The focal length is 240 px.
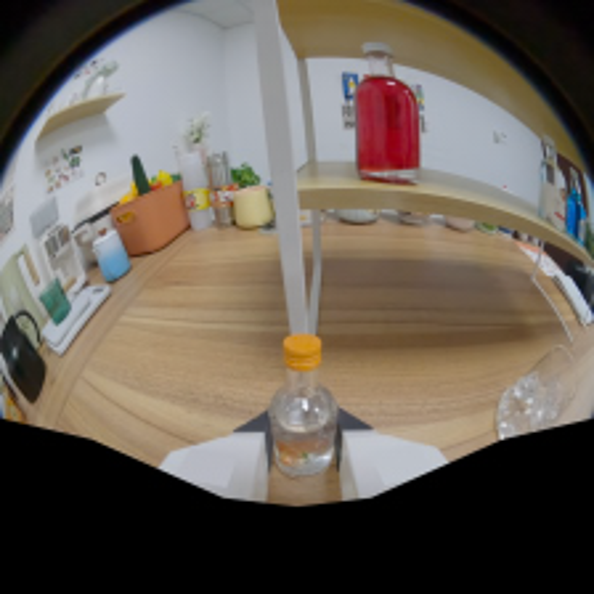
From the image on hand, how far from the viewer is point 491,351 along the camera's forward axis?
18.7cm

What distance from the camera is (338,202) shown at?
10.2 centimetres

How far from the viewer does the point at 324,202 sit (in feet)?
0.338

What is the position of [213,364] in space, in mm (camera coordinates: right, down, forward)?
(-85, 67, 219)

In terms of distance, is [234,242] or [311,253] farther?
[234,242]

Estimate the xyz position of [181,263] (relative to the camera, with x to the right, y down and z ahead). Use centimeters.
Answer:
(-22.9, -6.9, 41.7)

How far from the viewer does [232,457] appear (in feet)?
0.235

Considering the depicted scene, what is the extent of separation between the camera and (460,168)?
4.554 ft

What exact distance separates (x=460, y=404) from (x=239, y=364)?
0.215 meters

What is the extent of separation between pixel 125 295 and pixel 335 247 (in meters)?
0.403

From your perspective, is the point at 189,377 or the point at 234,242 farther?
the point at 234,242

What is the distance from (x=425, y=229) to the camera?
1.537 feet

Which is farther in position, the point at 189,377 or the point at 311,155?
the point at 311,155

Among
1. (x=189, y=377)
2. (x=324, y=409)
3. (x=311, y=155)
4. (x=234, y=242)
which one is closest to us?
(x=324, y=409)

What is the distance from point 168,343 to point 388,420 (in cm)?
25.0

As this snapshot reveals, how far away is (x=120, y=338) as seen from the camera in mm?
257

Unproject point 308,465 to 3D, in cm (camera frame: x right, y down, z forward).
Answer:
(0.6, 9.2, 10.3)

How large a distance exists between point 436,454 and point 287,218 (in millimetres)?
121

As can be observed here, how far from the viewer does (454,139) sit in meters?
1.231

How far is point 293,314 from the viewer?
145mm

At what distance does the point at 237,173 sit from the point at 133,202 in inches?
33.97

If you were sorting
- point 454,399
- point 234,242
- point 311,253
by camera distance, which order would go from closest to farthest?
point 454,399, point 311,253, point 234,242

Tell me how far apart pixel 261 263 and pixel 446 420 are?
1.116 ft
